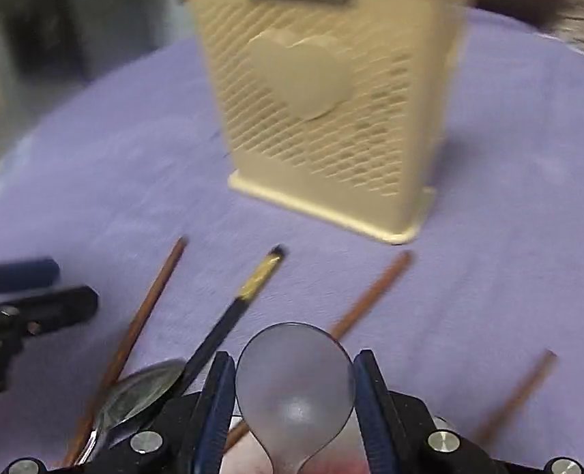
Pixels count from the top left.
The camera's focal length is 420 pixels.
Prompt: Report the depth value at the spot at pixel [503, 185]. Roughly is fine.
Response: 27 cm

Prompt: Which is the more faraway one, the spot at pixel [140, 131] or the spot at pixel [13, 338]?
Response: the spot at pixel [140, 131]

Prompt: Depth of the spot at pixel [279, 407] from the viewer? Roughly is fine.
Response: 12 cm

